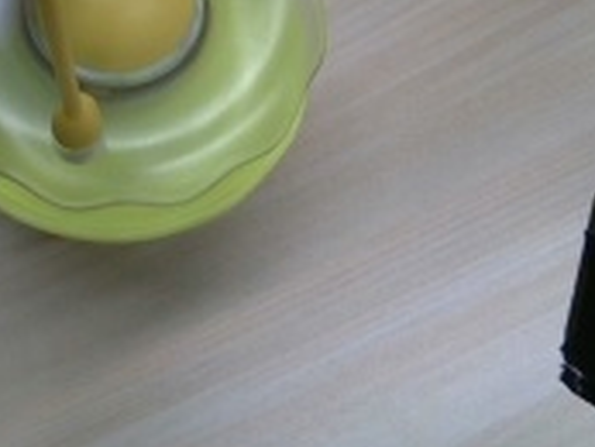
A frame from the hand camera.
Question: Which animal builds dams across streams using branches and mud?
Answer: The beaver.

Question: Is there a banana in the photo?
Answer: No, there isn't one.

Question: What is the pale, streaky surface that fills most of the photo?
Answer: It looks like a tabletop or floor with a light wood grain.

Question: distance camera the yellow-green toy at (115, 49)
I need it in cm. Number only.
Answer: 13.9

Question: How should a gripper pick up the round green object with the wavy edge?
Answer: Grip the rim gently and keep it level.

